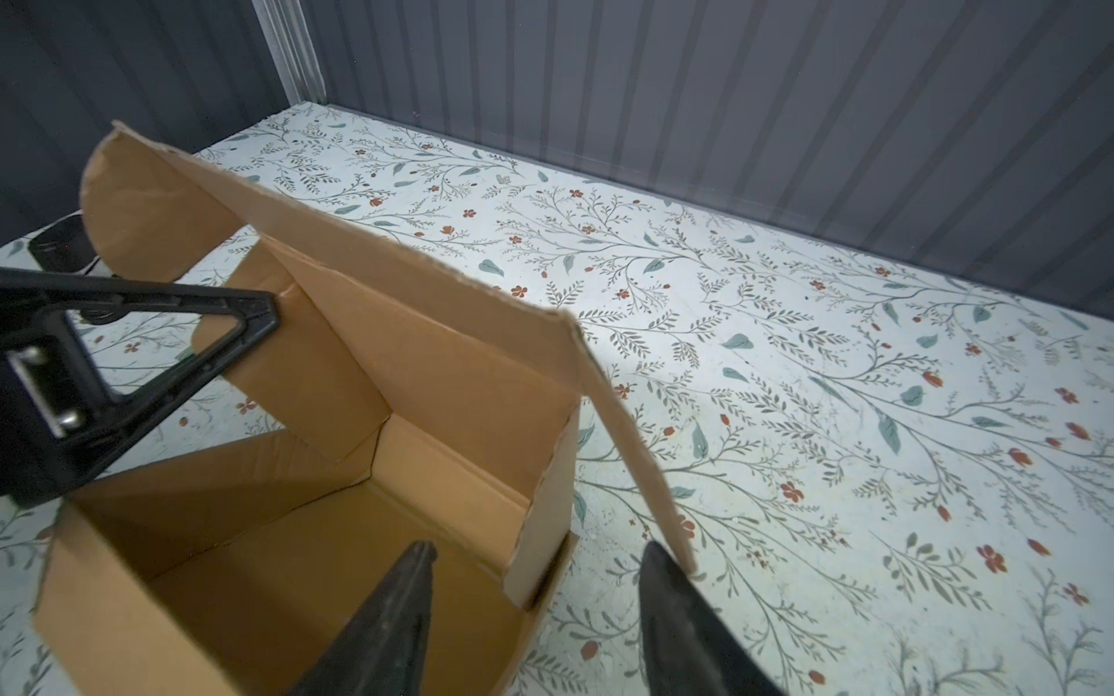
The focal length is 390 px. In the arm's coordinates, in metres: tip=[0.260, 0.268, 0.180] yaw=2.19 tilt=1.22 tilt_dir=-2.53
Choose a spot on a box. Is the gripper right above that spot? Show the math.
Box: pixel (222, 554)
Spot straight below the gripper: (518, 656)
Gap right in the picture ≈ -0.138 m
Gap up in the picture ≈ 0.028 m
Picture right, in the arm's axes = (cos(yaw), sin(yaw)) = (cos(2.19), sin(2.19)) = (-0.580, 0.814)
Picture up, in the arm's axes = (-sin(yaw), cos(yaw)) = (-0.814, -0.580)
Move = gap right * picture right + gap up * picture up = -0.138 * (-0.580, 0.814) + 0.028 * (-0.814, -0.580) = (0.057, -0.129) m
Target = tip + move = (0.260, 0.268) + (0.057, -0.129) = (0.317, 0.139) m
Length of the move = sqrt(0.057^2 + (-0.129)^2) = 0.141 m
Lined up (within 0.02 m)? 0.141 >= 0.02, so no
